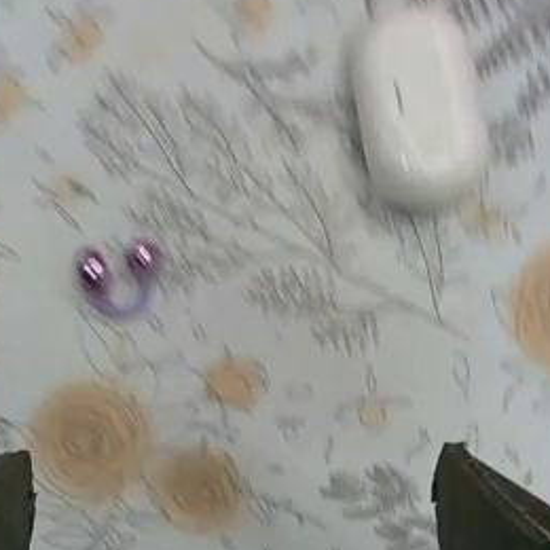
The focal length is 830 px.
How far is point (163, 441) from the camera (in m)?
0.286
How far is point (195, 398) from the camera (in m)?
0.286
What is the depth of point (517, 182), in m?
0.284
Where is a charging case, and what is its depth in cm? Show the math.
Position in the image: (413, 70)
Endpoints: (400, 10), (438, 208)
Apparent size = sqrt((438 - 400)^2 + (208 - 10)^2) = 202 px
Physical size ≈ 6.5 cm
Depth = focal length * physical size / apparent size = 830 * 6.5 / 202 = 26.7 cm
